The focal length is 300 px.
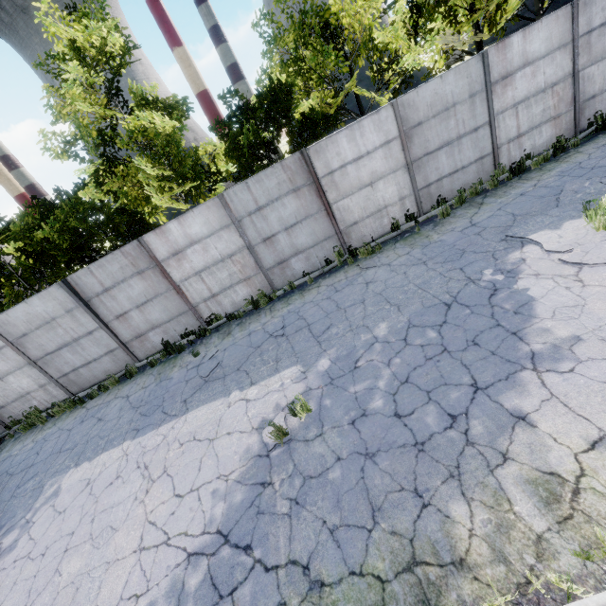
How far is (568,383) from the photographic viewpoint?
4129mm

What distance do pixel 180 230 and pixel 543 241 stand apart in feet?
31.9

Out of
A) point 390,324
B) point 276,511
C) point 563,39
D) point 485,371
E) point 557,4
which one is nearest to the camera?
point 276,511

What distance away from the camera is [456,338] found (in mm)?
5605

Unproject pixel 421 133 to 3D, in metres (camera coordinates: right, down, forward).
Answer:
(3.69, -5.28, 9.41)

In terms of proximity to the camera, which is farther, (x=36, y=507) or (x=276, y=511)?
(x=36, y=507)

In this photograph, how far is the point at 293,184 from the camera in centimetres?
953

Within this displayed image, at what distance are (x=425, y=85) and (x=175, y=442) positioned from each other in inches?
456

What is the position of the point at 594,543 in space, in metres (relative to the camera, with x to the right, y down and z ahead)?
(2.77, 2.29, 2.88)

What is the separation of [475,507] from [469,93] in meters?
10.8

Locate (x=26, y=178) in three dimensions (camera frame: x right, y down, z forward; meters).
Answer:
(-70.14, -31.64, 77.00)

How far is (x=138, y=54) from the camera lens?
2483 inches

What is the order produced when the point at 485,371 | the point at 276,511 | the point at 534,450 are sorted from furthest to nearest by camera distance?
the point at 485,371 → the point at 276,511 → the point at 534,450

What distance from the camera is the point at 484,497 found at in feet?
11.6

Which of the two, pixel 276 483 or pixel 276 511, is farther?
pixel 276 483

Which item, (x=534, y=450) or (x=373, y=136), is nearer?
(x=534, y=450)

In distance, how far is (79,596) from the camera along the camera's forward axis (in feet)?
15.8

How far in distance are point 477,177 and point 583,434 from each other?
9364 mm

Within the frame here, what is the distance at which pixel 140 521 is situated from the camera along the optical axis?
5.45 metres

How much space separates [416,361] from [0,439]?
14886 mm

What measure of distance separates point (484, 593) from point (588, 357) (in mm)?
3345

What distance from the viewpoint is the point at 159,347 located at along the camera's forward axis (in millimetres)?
11219

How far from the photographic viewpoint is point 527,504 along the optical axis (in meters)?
3.32
